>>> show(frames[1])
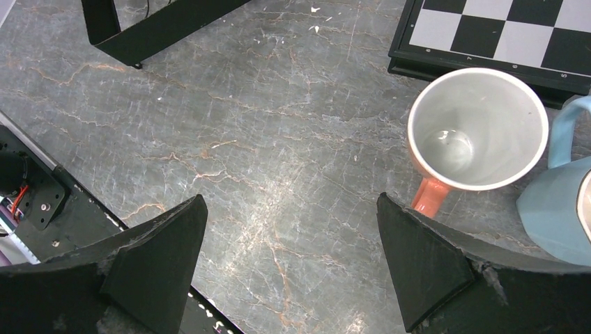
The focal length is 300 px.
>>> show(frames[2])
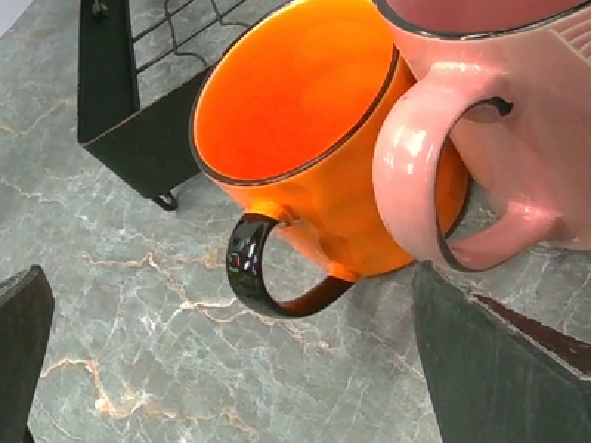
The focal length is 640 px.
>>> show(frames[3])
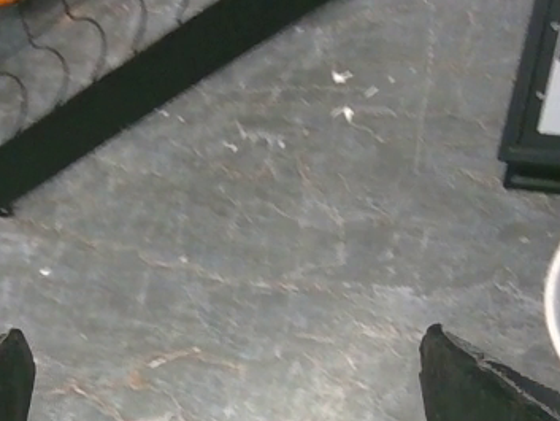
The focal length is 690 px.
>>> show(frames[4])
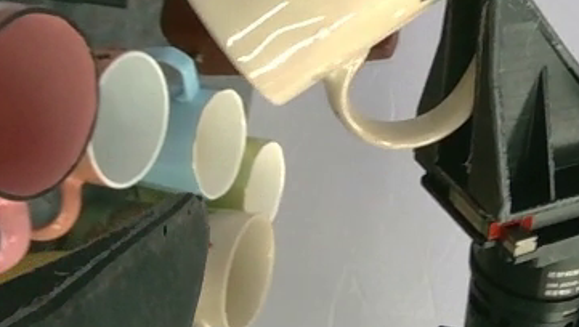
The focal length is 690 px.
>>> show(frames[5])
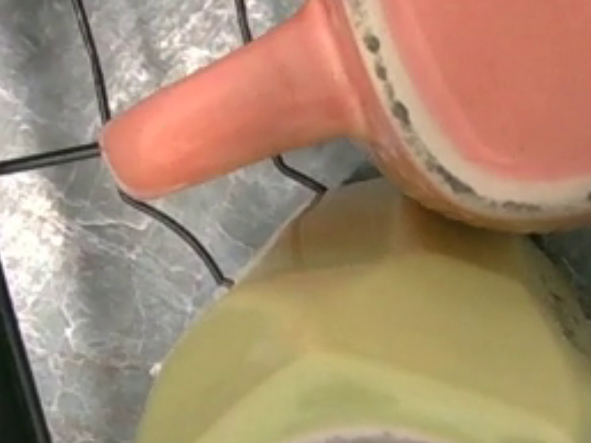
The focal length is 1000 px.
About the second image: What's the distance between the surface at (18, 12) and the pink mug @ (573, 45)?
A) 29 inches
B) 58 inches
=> A
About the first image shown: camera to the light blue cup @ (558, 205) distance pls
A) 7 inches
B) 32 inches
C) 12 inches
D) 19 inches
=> A
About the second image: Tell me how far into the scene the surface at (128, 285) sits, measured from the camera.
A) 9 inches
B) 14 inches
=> B
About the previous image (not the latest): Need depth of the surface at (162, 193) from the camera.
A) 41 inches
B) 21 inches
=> B
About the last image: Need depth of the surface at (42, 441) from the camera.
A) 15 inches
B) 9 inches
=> B
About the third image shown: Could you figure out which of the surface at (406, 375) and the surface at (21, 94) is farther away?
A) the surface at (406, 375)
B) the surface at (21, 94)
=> B
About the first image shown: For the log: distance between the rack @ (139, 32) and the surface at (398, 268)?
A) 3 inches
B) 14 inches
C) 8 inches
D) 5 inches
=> B
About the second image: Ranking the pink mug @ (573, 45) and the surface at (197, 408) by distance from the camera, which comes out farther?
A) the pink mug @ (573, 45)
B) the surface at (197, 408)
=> B
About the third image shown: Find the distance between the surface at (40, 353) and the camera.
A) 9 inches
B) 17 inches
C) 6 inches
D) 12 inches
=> B
